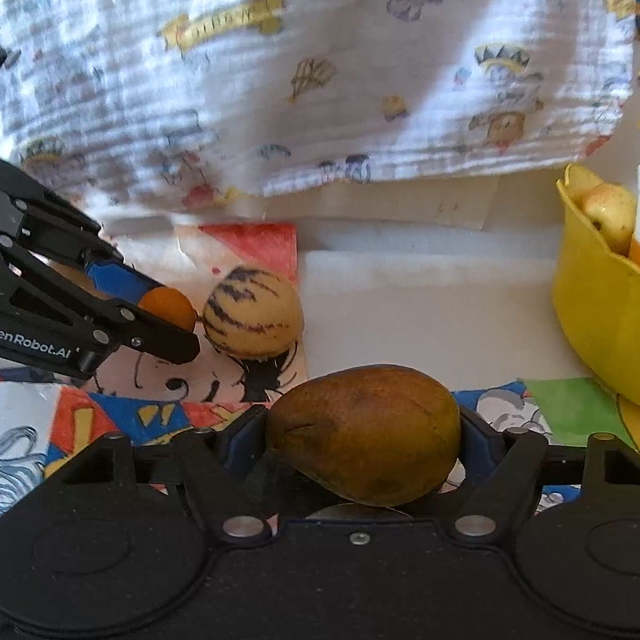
1. If you cut the photo vertically between the brown pear and the orange near x=168, y=307, would the orange near x=168, y=307 be on the right-hand piece?
no
2. Were both items moved onto the same ray from the camera without changing their distances, which would be the occluder, the orange near x=168, y=307 or the brown pear?
the brown pear
3. If a flashlight at the brown pear were aimed straight at the melon, which way across the photo would its beam point, right or left?
left
4. Would the orange near x=168, y=307 need a longer hook than the brown pear to pull it in to the camera?
yes
